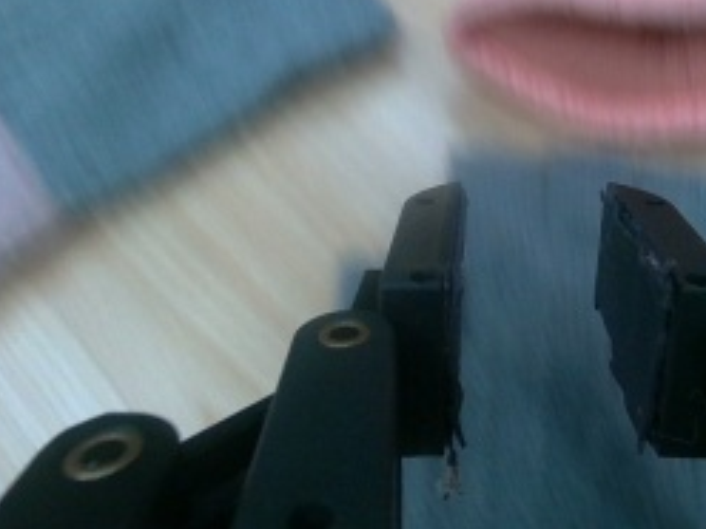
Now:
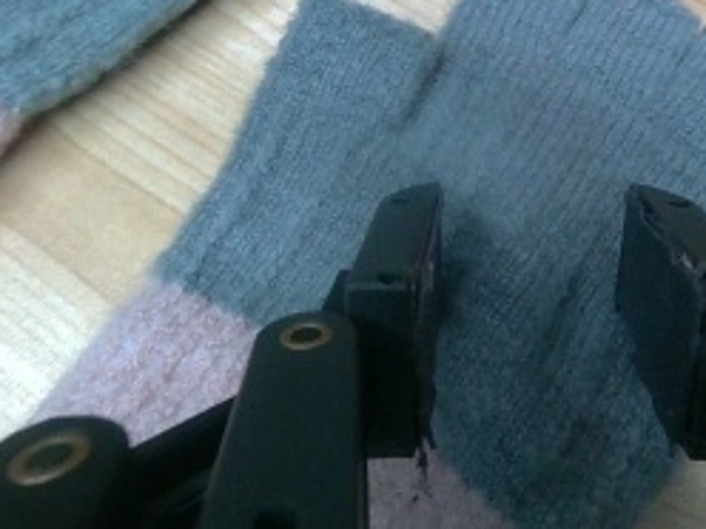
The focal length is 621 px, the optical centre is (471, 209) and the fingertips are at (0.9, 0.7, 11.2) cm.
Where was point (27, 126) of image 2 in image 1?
[69, 218]
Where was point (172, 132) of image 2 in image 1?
[187, 242]
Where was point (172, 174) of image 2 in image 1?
[184, 281]
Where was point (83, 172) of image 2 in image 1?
[112, 264]
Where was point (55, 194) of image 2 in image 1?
[85, 280]
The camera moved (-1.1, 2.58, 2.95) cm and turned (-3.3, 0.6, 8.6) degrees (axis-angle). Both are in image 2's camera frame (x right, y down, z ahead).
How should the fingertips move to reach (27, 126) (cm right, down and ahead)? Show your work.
Match in image 1: (69, 218)
Lens distortion: small
With the camera's turn undone = (69, 218) rotated by (3.3, -0.6, -8.6) degrees = (64, 243)
Shift in y = 243 - 126 = 117 px
Pixels from centre = 243 - 209 = 34 px
Depth = (focal length × move down - pixels from centre × move ahead) / shift = (621 × 2.58 - 34 × 2.95) / 117 = (1602.18 - 100.3) / 117 = 1501.88 / 117 = 12.8 cm
Right of the camera = (x - centre x) × depth / focal length = (27 - 471) × 12.8 / 621 = -9.2 cm
Down from the camera = (y - centre y) × depth / focal length = (126 - 209) × 12.8 / 621 = -1.7 cm
From the fingertips = (right, down, depth) - fingertips = (-9.2, -1.7, 12.8) - (0.9, 0.7, 11.2) = (-10.1, -2.4, 1.6) cm
Between the fingers? no
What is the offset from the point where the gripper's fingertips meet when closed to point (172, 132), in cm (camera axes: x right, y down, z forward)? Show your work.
Match in image 1: (187, 242)
Lens distortion: small
With the camera's turn undone = (187, 242) rotated by (3.3, -0.6, -8.6) degrees = (186, 249)
Shift in y = 249 - 132 = 117 px
Pixels from centre = 249 - 209 = 40 px
Depth = (focal length × move down - pixels from centre × move ahead) / shift = (621 × 2.58 - 40 × 2.95) / 117 = (1602.18 - 118) / 117 = 1484.18 / 117 = 12.7 cm
Right of the camera = (x - centre x) × depth / focal length = (172 - 471) × 12.7 / 621 = -6.1 cm
Down from the camera = (y - centre y) × depth / focal length = (132 - 209) × 12.7 / 621 = -1.6 cm
From the fingertips = (right, down, depth) - fingertips = (-6.1, -1.6, 12.7) - (0.9, 0.7, 11.2) = (-7.0, -2.3, 1.5) cm
Between the fingers? no
